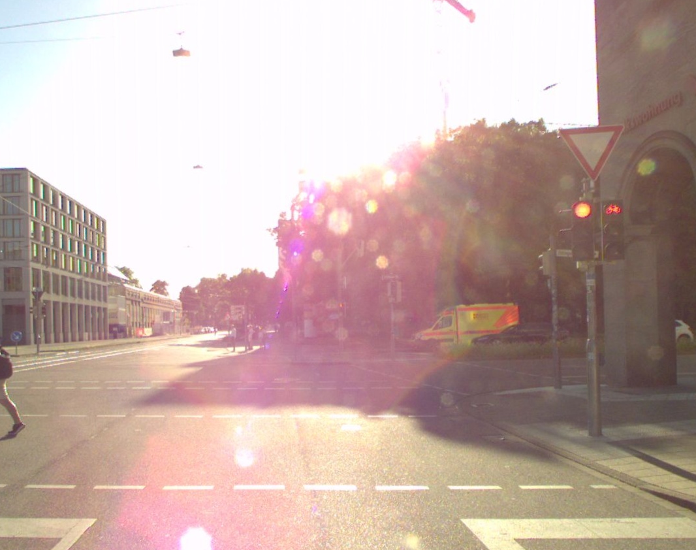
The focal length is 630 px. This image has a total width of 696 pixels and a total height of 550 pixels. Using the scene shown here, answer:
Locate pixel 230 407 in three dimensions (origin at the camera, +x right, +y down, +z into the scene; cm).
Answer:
(-237, 259, 1213)

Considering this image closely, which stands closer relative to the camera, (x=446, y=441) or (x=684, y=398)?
(x=446, y=441)

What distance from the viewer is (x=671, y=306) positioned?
1469cm

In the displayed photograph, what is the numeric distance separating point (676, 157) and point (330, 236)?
34.6 m

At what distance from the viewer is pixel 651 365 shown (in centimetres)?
1435

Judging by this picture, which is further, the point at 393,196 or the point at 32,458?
the point at 393,196

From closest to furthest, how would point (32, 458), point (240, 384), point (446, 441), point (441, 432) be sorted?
1. point (32, 458)
2. point (446, 441)
3. point (441, 432)
4. point (240, 384)

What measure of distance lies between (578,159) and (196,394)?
31.4 feet

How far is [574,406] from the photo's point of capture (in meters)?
11.6

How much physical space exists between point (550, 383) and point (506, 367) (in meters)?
4.81

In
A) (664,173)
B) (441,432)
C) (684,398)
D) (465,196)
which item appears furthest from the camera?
(465,196)

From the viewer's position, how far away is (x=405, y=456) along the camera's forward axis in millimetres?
7666

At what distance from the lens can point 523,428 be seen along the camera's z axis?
32.3ft

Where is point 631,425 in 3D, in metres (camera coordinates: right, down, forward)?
(3.94, 2.14, 9.42)

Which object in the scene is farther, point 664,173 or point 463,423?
point 664,173

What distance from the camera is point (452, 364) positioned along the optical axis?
23418 millimetres

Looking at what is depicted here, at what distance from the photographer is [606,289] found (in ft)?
50.0

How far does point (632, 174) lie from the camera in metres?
14.3

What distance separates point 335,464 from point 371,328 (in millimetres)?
65698

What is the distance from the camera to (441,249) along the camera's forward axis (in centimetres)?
4258

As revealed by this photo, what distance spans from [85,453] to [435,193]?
40.2 metres

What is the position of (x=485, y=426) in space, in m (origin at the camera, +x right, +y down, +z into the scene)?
(2.09, 2.38, 10.21)

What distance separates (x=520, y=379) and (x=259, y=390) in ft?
24.4
